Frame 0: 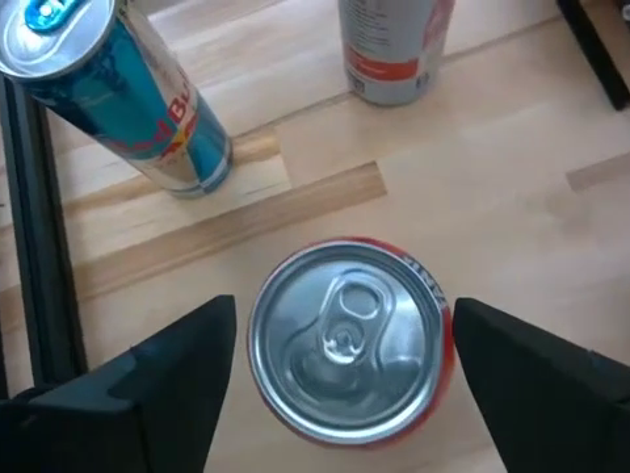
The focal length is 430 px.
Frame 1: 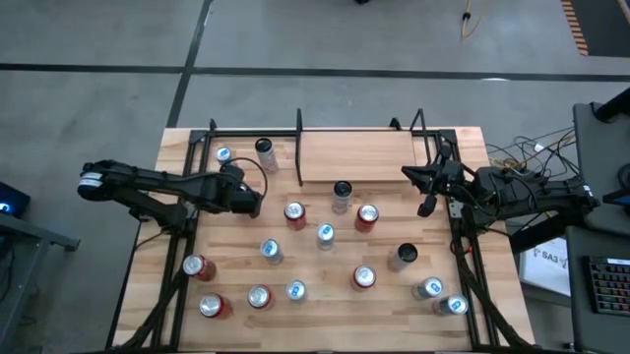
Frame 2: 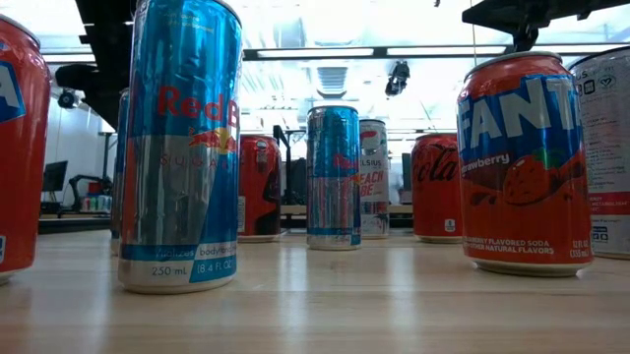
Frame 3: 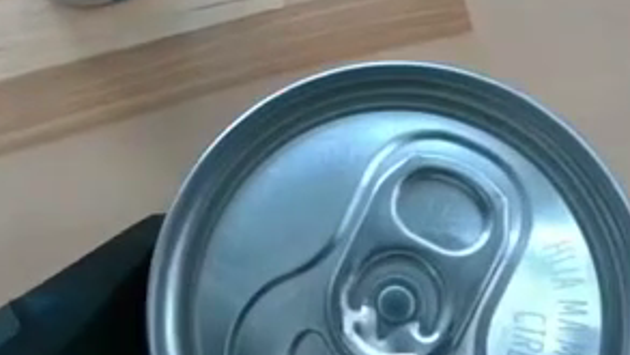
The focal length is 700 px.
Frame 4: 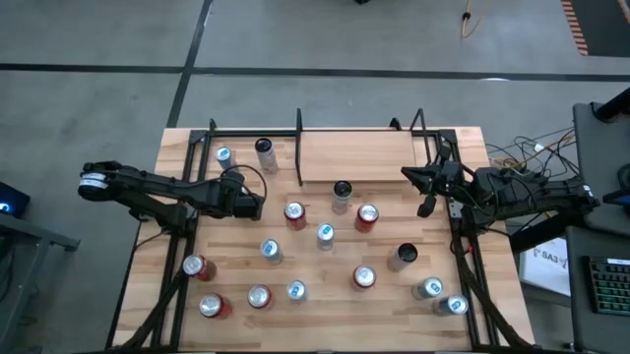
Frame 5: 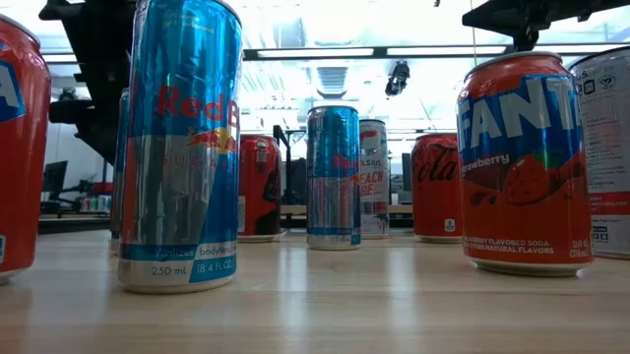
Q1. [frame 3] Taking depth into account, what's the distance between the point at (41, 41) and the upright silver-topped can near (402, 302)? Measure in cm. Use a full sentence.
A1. The point at (41, 41) and the upright silver-topped can near (402, 302) sit about 18 cm from each other.

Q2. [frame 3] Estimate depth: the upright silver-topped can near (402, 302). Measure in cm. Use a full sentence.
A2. The camera is separated from the upright silver-topped can near (402, 302) by 8 cm.

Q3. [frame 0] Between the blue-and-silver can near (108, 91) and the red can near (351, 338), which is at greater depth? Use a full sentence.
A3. Comparing how far the blue-and-silver can near (108, 91) and the red can near (351, 338) are from the camera, the farther is the blue-and-silver can.

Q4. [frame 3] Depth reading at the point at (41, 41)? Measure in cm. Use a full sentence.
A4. From where the picture was taken, the point at (41, 41) is about 22 cm away.

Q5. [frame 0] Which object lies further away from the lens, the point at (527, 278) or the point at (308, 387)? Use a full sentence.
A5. Between the point at (308, 387) and the point at (527, 278), the one that lies farther from the camera is the point at (527, 278).

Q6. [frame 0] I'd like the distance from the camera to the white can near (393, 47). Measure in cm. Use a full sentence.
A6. Looking through the camera, the white can near (393, 47) is about 20 cm away.

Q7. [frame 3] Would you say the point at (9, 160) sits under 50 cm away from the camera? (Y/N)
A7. Y.

